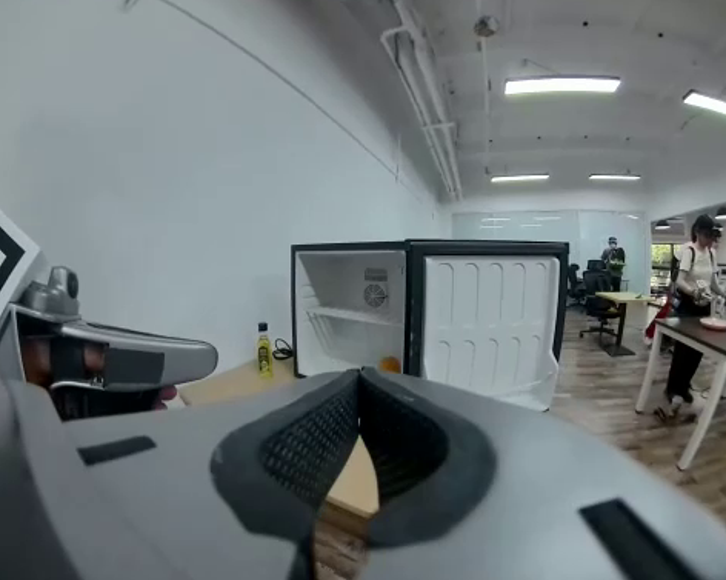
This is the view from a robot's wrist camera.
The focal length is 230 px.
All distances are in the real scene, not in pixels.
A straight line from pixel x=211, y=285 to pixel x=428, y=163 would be 3.64 m long.
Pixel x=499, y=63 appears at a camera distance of 1.58 m.
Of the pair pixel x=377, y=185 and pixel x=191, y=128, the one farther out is pixel x=377, y=185.
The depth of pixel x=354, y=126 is 1.45 m.
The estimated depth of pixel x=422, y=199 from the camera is 3.24 m.
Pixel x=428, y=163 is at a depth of 3.31 m.
